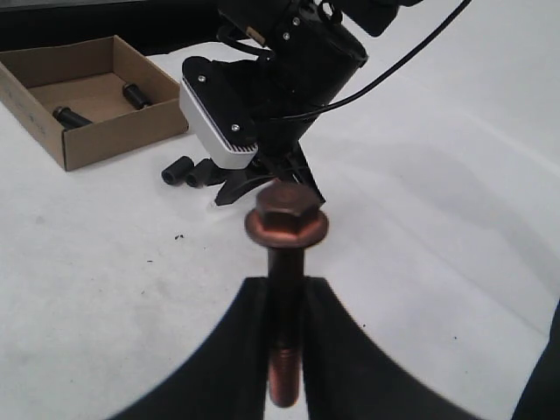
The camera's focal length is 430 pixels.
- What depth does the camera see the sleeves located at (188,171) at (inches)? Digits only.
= 17.5
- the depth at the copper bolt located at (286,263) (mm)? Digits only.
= 104
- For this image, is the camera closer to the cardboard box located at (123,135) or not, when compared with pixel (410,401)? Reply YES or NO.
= NO
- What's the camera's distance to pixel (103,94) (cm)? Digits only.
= 52.6
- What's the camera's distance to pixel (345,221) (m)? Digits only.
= 0.466
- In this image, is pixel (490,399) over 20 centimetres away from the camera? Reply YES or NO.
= YES
